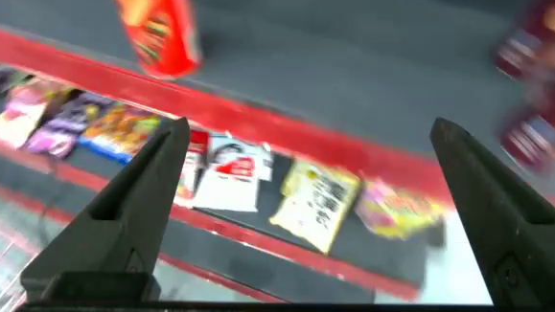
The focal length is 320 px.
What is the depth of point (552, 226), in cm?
7.7
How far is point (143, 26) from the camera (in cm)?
27.2
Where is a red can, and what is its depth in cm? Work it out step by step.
Location: (151, 20)
Edges: (124, 26), (191, 9)
Apparent span = sqrt((191 - 124)^2 + (26 - 9)^2) = 69 px
True span ≈ 6.1 cm
Depth = focal length * true span / apparent span = 320 * 6.1 / 69 = 28.3 cm
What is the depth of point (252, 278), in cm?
103.3
